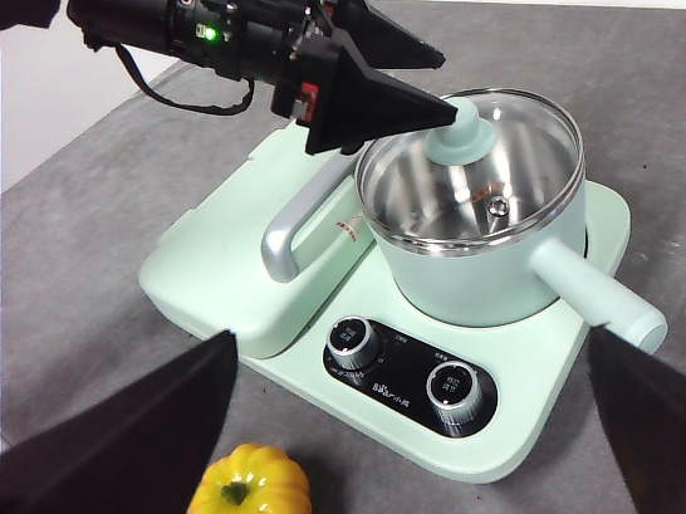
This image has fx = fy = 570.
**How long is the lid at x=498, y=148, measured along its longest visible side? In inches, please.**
5.9 inches.

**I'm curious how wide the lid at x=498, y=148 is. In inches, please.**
3.1 inches.

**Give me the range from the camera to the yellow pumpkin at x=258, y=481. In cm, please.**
36.3 centimeters.

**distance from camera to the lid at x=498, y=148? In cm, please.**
37.7 centimeters.

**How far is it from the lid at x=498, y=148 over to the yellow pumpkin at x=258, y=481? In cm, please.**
26.5 centimeters.

